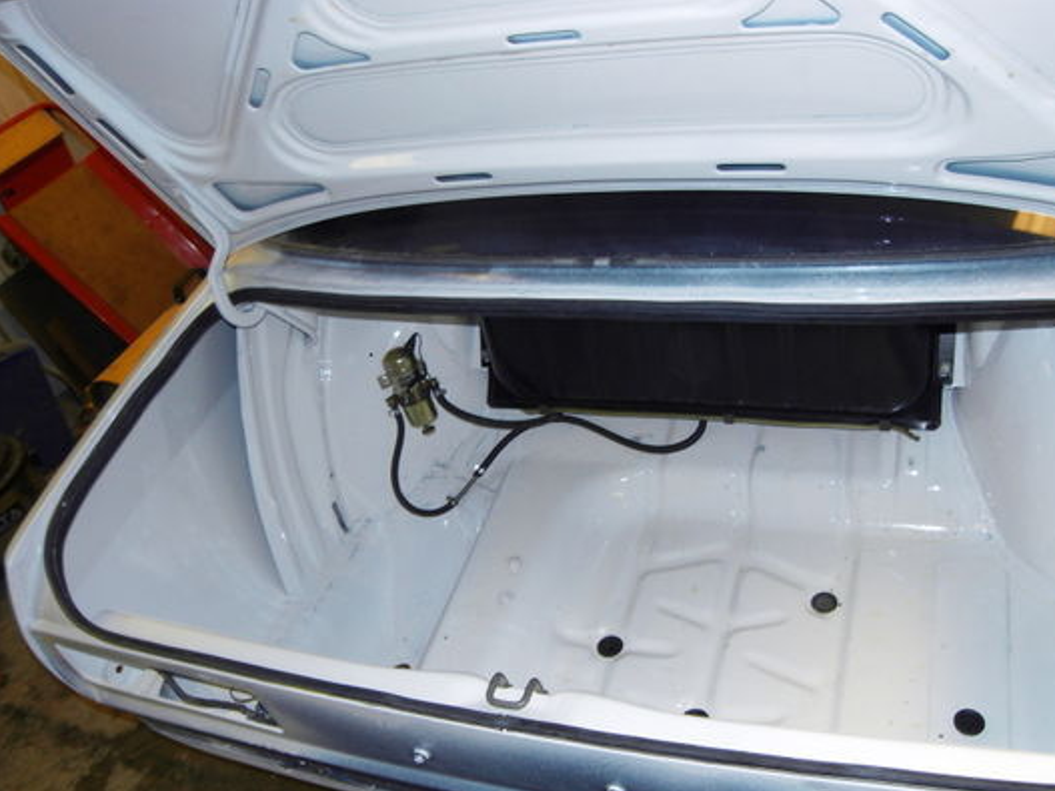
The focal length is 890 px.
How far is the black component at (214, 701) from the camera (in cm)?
107.8
